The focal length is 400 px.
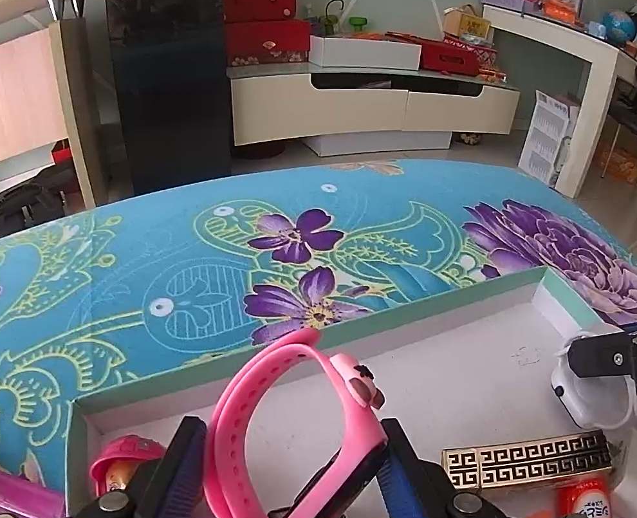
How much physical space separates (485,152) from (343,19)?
0.881m

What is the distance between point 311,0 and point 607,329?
1591 millimetres

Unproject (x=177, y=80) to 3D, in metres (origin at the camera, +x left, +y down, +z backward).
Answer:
(0.388, -0.528, -1.007)

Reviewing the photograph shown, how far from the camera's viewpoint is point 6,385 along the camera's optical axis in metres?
0.168

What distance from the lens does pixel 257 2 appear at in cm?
114.9

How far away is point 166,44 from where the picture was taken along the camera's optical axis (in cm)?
92.7

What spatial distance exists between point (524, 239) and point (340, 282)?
0.580ft

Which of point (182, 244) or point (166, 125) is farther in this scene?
point (166, 125)

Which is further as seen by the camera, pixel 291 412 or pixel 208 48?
pixel 208 48

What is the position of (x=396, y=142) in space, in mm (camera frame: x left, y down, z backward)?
(-316, -478, -1544)

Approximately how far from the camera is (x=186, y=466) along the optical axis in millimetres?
82

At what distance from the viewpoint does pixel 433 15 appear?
5.209 feet

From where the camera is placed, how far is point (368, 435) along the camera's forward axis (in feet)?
0.302

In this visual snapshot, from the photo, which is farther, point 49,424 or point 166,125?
point 166,125

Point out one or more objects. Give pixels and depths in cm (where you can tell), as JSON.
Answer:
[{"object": "pink watch", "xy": [298, 447], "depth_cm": 16.2}, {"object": "small red bottle", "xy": [585, 506]}, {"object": "gold-patterned box", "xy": [526, 463], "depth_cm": 13.4}]

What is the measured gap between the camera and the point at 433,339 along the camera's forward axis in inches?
8.60

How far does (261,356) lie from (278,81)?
1.210 m

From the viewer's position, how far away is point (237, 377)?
11.3 centimetres
